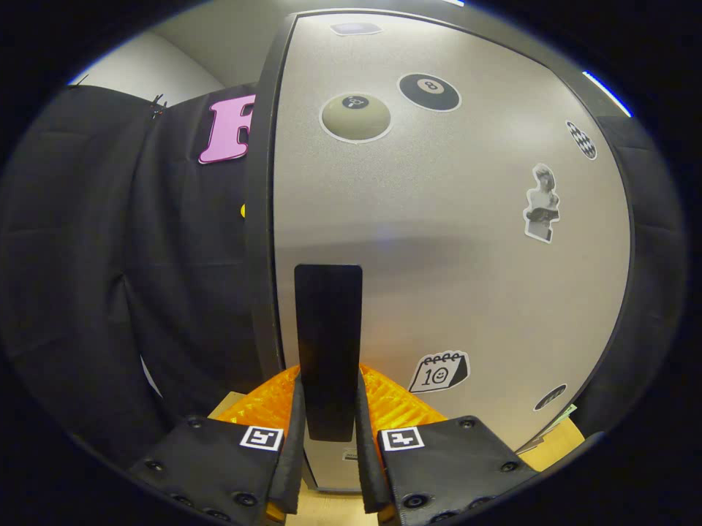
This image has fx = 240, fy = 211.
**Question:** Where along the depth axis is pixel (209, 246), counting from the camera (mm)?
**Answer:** 624 mm

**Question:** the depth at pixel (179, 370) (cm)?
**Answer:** 65.0 cm

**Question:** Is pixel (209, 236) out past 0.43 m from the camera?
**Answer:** Yes

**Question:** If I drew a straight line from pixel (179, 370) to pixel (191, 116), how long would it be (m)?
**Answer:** 1.133 m

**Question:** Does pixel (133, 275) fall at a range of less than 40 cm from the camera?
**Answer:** No

